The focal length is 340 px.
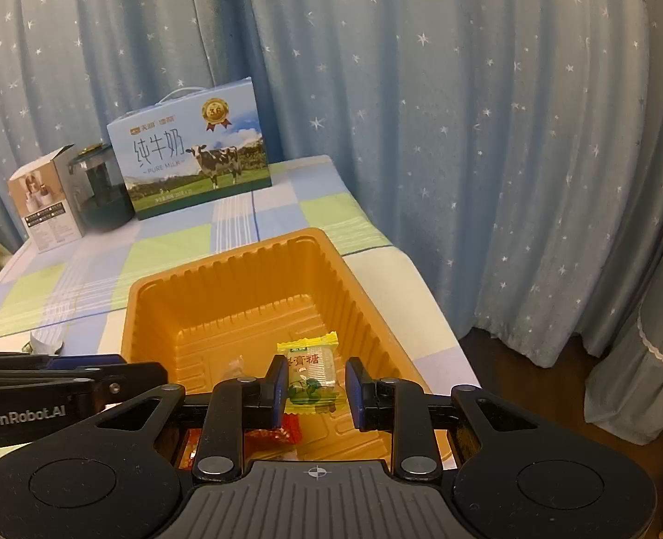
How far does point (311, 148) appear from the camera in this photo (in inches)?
30.81

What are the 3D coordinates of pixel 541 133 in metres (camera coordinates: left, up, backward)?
(-0.544, 0.355, -0.731)

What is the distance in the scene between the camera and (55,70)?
0.638 metres

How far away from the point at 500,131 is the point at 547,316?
2.006 ft

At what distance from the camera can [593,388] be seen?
0.918m

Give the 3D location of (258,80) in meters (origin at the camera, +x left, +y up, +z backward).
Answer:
(0.163, 0.442, -0.711)

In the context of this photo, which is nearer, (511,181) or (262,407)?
(262,407)

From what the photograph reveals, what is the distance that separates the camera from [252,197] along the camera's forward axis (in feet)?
2.008

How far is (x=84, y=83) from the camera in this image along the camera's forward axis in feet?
2.211

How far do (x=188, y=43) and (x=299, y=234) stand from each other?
55.8 centimetres

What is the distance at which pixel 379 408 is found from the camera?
0.308 feet

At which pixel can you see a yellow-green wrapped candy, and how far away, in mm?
(311,374), 134 mm

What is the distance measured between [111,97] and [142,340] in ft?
2.591

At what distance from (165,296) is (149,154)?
0.347 meters

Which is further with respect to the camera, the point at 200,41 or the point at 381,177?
the point at 381,177

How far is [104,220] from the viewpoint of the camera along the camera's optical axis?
1.864ft

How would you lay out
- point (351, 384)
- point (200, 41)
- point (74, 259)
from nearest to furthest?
point (351, 384), point (74, 259), point (200, 41)

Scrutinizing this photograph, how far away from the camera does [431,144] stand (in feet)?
2.454
